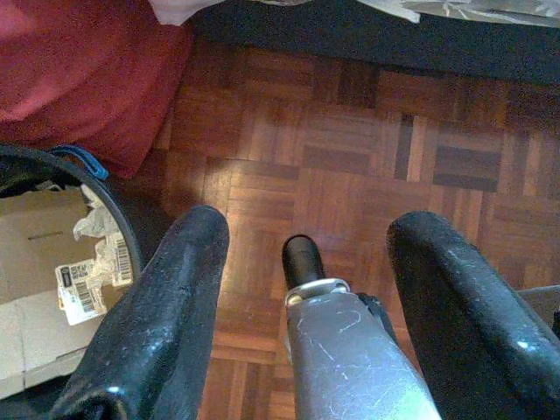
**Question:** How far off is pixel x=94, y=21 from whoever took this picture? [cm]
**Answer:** Maybe 42 cm.

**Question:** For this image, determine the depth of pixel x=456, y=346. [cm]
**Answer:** Estimated at 7 cm.

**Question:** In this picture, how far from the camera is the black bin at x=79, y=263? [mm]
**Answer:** Looks like 521 mm.

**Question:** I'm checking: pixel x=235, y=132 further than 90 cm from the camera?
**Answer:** Nope

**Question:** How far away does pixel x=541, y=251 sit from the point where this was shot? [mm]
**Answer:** Approximately 671 mm.

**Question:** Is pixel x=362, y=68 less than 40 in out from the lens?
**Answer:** Yep

